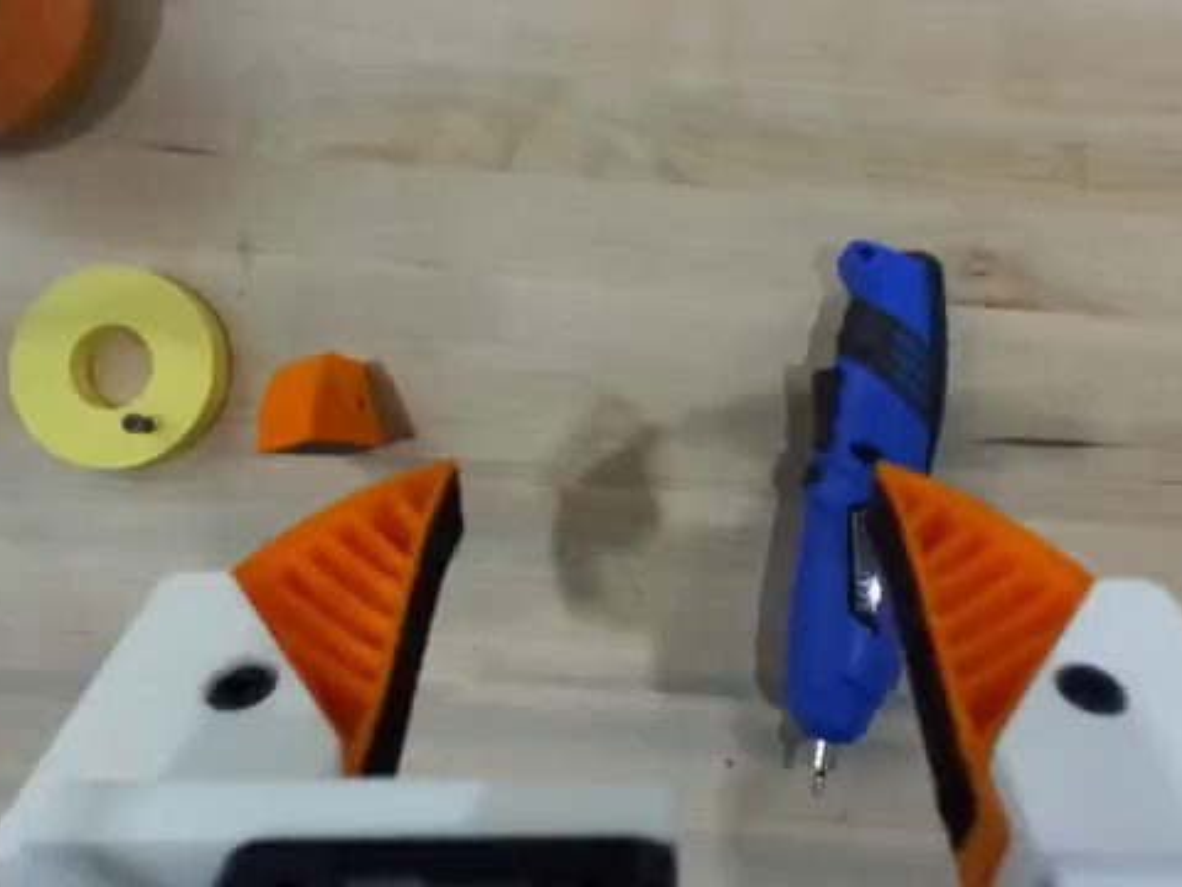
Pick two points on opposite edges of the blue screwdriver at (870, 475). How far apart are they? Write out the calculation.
Real span ≈ 20.2 cm
Endpoints: (843, 742), (893, 250)
Span in pixels = √((893 − 843)² + (742 − 250)²) = 495 px
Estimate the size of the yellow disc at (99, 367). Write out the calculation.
Real span ≈ 9.3 cm
Endpoints: (11, 367), (227, 367)
Span in pixels = 227 − 11 = 216 px
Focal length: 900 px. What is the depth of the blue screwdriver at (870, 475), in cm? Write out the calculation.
Depth = focal length × real span / span in pixels = 900 × 20.2 / 495 = 36.7 cm
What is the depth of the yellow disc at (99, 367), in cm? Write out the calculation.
Depth = focal length × real span / span in pixels = 900 × 9.3 / 216 = 38.8 cm
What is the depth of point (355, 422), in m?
0.367
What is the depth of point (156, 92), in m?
0.410
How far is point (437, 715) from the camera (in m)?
0.400
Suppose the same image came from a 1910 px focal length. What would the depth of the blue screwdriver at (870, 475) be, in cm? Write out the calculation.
Depth = focal length × real span / span in pixels = 1910 × 20.2 / 495 = 77.9 cm
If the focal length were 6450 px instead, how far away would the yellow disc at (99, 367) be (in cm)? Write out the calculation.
Depth = focal length × real span / span in pixels = 6450 × 9.3 / 216 = 277.7 cm
